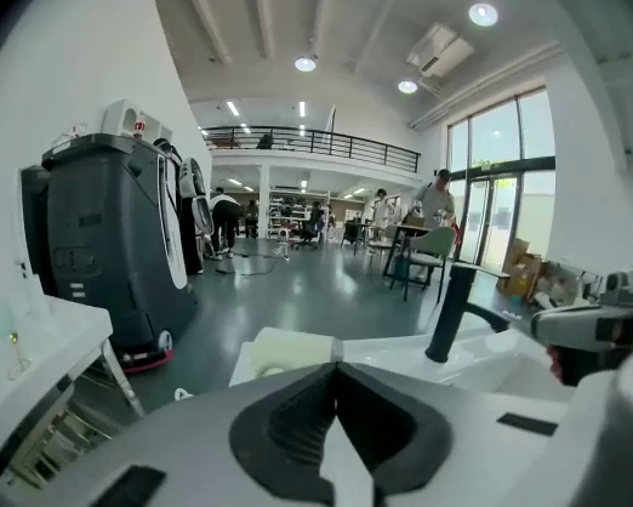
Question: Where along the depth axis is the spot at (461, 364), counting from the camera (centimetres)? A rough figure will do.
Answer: 23 cm

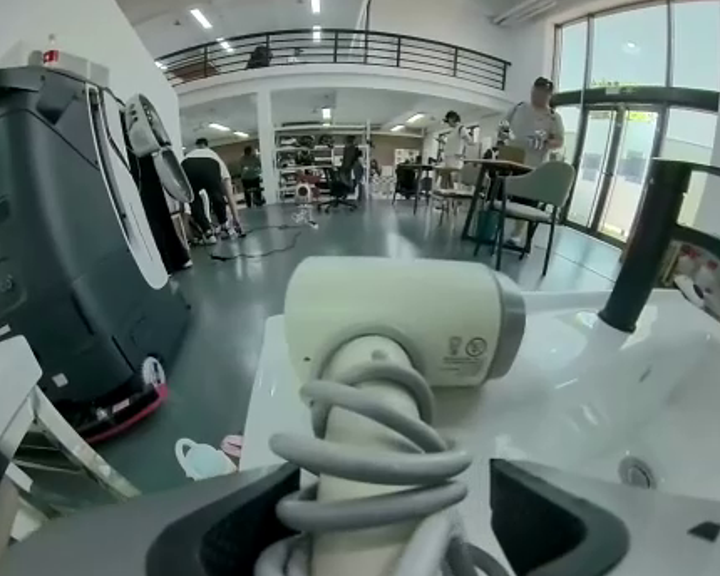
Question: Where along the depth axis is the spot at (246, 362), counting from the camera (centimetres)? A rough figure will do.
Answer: 86 cm

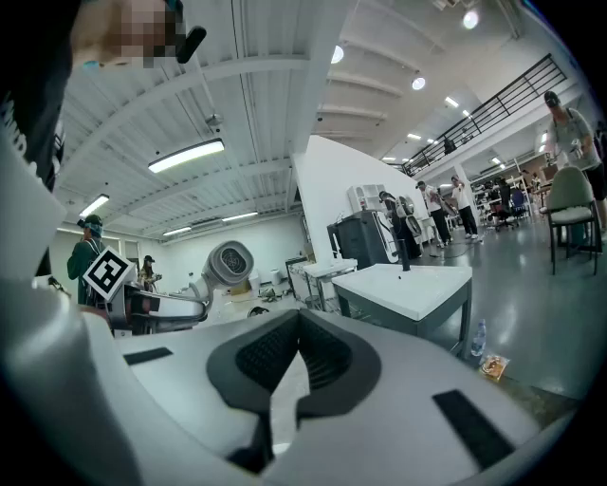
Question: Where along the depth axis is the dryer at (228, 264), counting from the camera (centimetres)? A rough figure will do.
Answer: 20 cm

